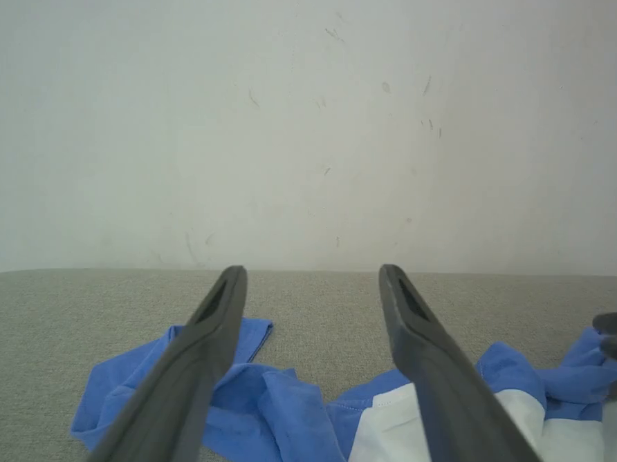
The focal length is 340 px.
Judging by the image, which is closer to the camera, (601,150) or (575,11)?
(575,11)

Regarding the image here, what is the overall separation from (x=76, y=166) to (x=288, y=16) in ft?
1.321

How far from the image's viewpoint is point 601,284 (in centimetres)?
49.8

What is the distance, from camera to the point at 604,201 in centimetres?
59.9

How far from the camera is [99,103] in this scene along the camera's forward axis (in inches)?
20.46

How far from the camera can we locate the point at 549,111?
1.758 feet

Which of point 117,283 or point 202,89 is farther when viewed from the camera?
point 202,89

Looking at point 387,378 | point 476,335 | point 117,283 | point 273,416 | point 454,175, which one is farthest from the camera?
point 454,175

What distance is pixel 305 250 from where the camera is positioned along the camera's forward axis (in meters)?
0.625

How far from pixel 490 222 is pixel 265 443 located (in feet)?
1.815

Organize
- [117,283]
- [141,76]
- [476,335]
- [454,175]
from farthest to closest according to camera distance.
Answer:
[454,175]
[141,76]
[117,283]
[476,335]

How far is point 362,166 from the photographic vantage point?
1.862ft

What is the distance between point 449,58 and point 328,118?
20.5cm

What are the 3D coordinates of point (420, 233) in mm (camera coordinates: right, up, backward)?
(204, -6, -619)

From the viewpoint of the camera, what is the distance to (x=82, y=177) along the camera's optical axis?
0.561 metres

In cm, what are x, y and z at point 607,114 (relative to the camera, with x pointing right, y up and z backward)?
(50.4, 19.8, -53.7)

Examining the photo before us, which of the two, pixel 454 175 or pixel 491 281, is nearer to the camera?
pixel 491 281

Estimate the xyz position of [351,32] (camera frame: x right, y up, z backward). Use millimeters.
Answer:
(62, 288, -489)

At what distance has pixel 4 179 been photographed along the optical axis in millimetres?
557

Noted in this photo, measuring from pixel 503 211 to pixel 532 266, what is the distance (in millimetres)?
142

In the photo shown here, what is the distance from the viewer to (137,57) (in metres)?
0.496

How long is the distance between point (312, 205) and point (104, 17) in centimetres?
40.4

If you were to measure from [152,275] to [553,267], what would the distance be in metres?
0.717
